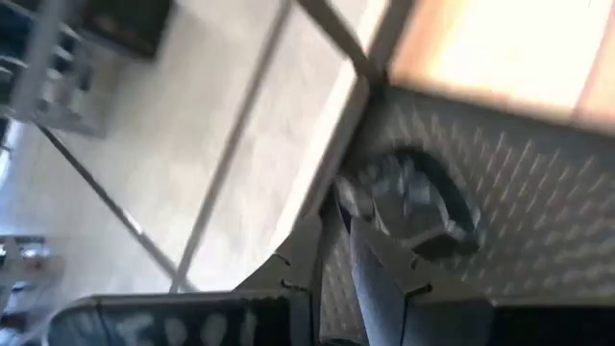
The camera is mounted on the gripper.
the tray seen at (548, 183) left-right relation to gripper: right
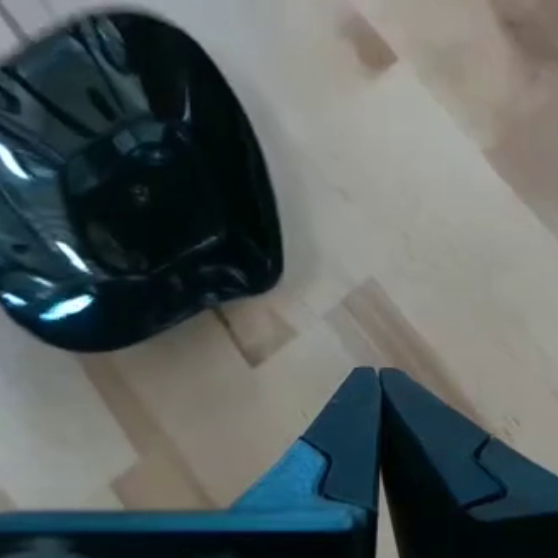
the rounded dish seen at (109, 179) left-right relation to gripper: left
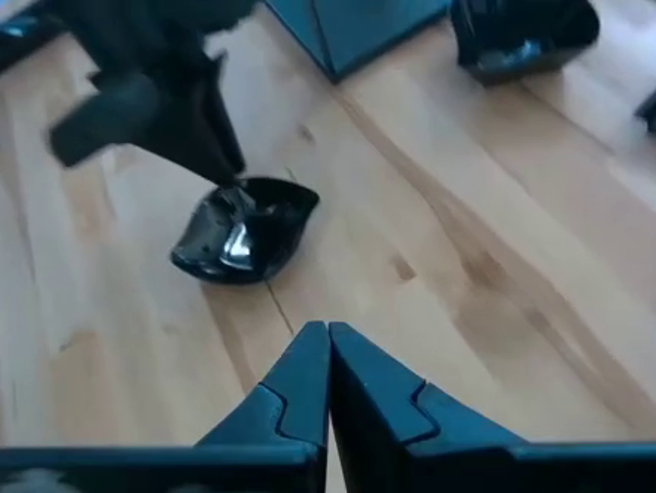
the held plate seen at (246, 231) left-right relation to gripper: left
